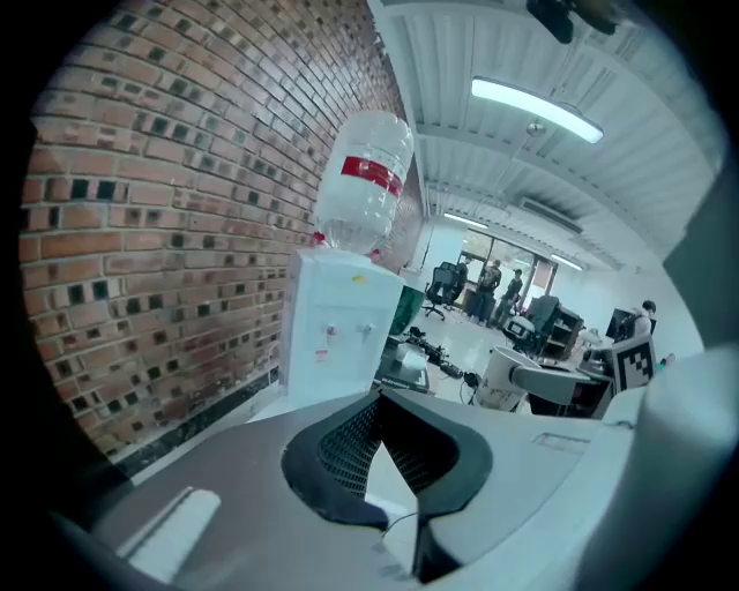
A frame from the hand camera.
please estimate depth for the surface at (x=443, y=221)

The camera depth at the surface at (x=443, y=221) is 4.425 meters.

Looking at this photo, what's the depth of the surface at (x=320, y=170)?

From the viewpoint of this photo, the surface at (x=320, y=170) is 0.750 meters away.

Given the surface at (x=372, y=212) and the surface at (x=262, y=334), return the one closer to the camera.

Out of the surface at (x=372, y=212) and the surface at (x=262, y=334), closest to the camera is the surface at (x=372, y=212).

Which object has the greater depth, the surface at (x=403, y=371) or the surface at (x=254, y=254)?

From the camera's viewpoint, the farther of the surface at (x=403, y=371) and the surface at (x=254, y=254) is the surface at (x=403, y=371).

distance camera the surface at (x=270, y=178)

The surface at (x=270, y=178) appears at a camera distance of 0.540 meters.

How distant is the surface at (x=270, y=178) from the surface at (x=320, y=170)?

The segment joining the surface at (x=320, y=170) and the surface at (x=270, y=178) has a length of 0.308 meters.

